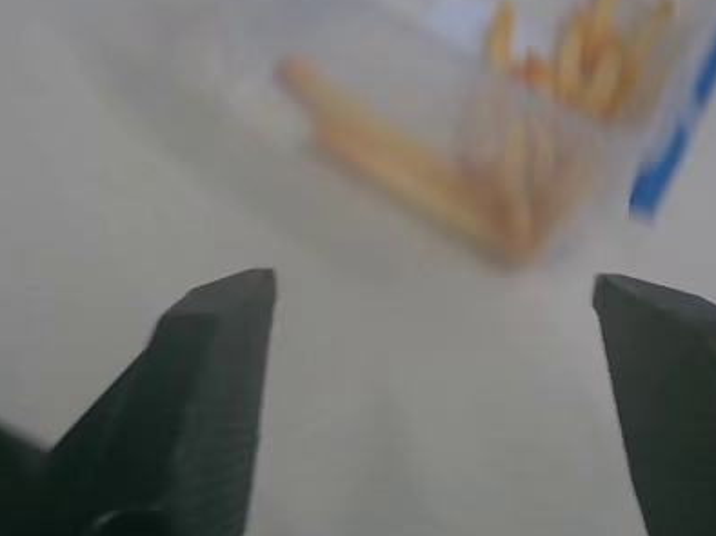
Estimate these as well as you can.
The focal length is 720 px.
the point at column 415, row 162 z distance from camera:
23 centimetres
the point at column 437, row 255 distance from the point at column 89, row 73:
13 centimetres
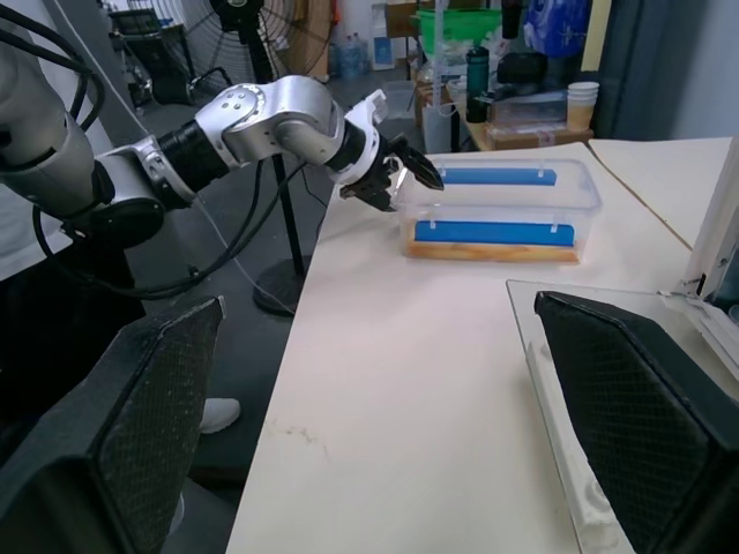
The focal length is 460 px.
the point at column 147, row 394 z distance from camera:
7 centimetres
the point at column 613, row 343 distance from the point at column 475, row 252:
39 centimetres
